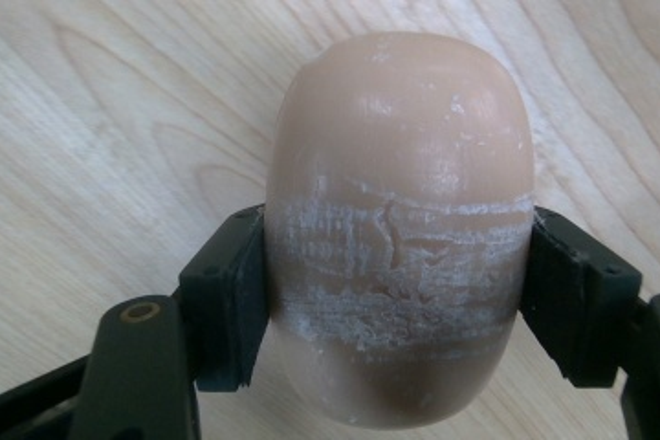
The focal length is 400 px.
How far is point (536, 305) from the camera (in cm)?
8.5
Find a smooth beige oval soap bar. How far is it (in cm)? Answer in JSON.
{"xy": [398, 206], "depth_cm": 6.4}
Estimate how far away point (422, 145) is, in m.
0.06
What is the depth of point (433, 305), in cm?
7.1
